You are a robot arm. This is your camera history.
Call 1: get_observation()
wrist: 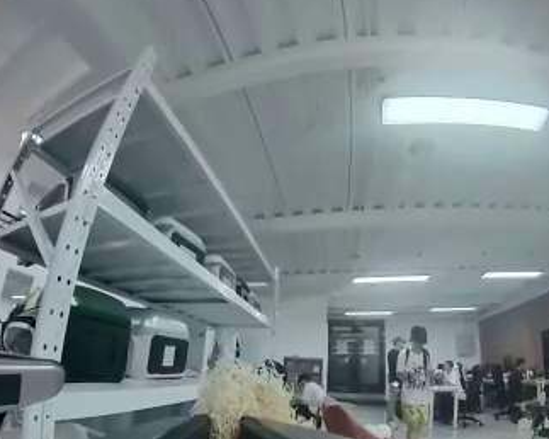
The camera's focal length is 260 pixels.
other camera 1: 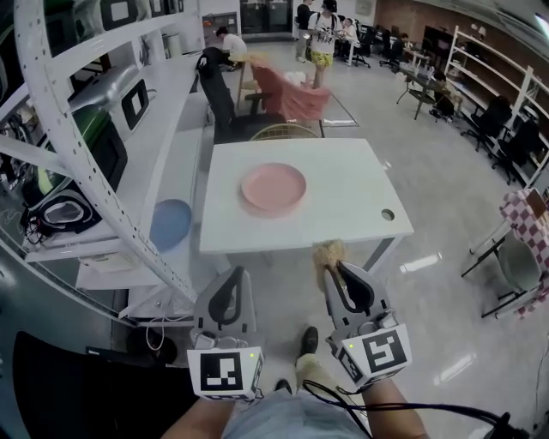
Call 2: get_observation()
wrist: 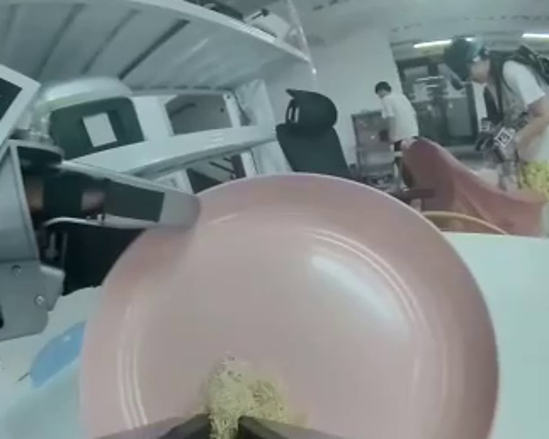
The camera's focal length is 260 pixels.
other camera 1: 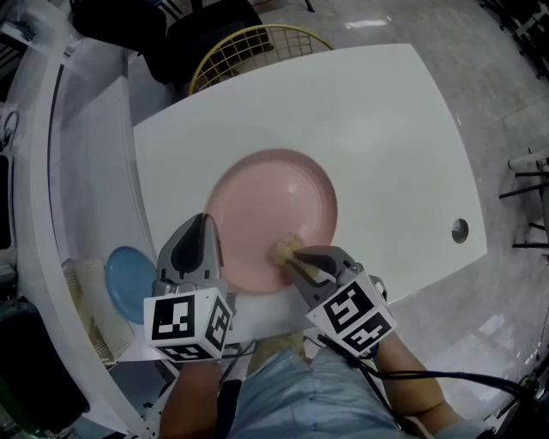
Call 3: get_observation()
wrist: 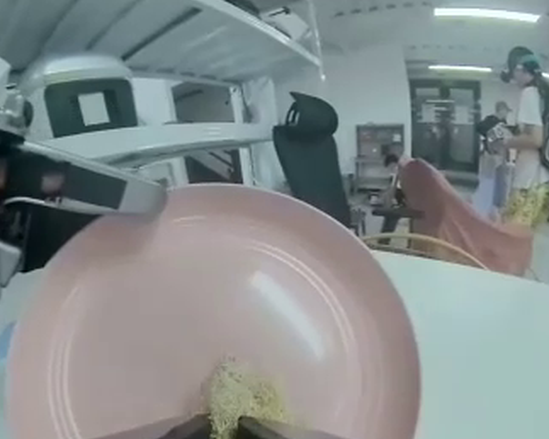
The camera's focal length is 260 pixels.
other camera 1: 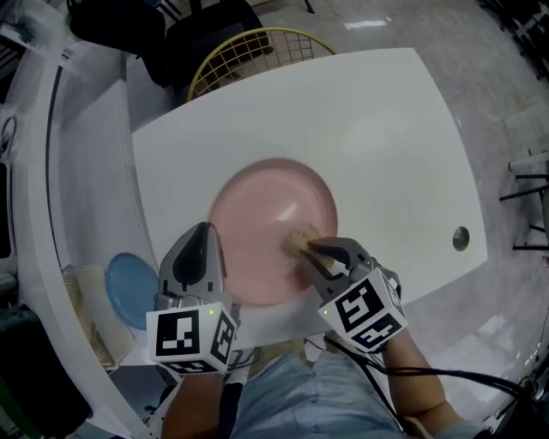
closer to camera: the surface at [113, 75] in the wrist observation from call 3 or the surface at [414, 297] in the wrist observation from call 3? surface at [414, 297] in the wrist observation from call 3
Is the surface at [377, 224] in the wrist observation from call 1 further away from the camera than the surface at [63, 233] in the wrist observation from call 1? yep
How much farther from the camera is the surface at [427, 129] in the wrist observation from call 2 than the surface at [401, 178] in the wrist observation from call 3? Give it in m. 3.55
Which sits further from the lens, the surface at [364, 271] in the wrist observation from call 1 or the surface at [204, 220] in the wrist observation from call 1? surface at [364, 271] in the wrist observation from call 1
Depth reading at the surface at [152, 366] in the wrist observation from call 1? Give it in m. 0.72
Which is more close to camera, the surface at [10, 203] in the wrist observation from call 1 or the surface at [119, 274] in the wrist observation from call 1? surface at [119, 274] in the wrist observation from call 1
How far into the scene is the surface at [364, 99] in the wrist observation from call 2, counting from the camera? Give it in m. 4.61
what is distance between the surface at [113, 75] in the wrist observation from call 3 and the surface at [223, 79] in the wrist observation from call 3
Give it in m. 1.15
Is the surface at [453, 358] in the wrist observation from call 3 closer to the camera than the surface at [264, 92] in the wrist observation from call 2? yep
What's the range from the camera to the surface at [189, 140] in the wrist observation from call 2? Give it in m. 0.62
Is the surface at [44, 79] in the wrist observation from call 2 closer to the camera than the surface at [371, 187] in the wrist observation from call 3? yep
